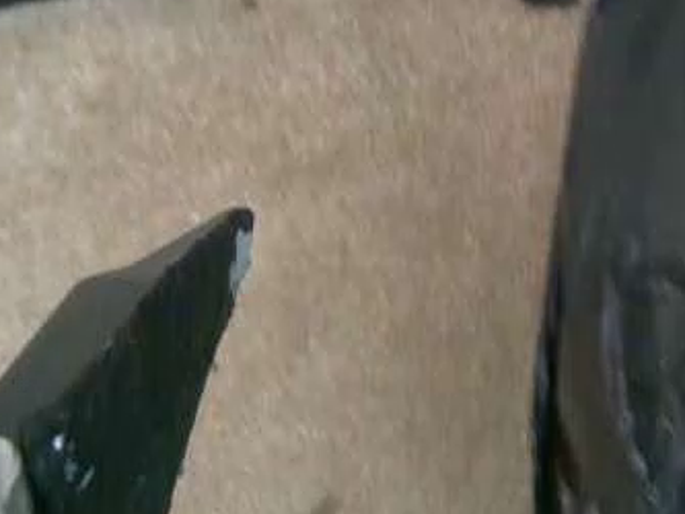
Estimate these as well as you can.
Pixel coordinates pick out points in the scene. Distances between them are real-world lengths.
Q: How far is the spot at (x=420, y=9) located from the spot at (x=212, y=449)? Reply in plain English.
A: Around 272 millimeters, point to point.
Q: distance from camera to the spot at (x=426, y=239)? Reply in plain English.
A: About 449 millimeters from the camera.
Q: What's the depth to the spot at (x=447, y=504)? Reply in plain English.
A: The camera is 406 millimeters from the spot at (x=447, y=504).
